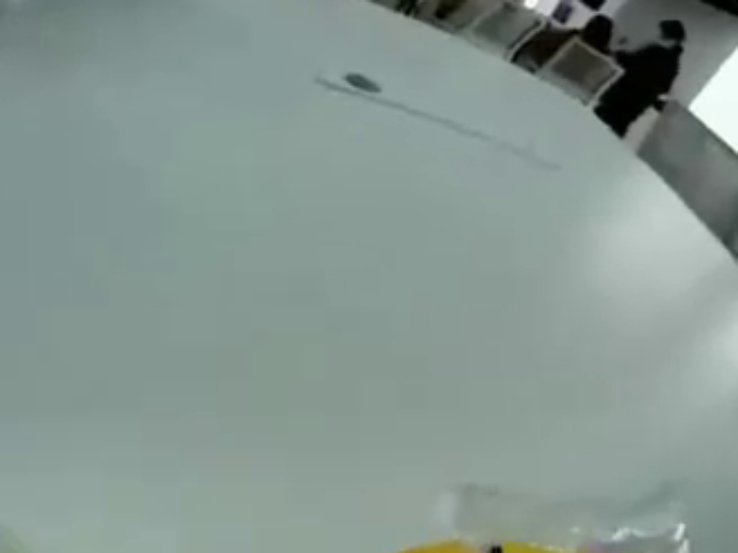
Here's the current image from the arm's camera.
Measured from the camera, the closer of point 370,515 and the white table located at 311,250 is point 370,515.
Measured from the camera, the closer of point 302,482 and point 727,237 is point 302,482.
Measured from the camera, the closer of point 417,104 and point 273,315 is point 273,315.
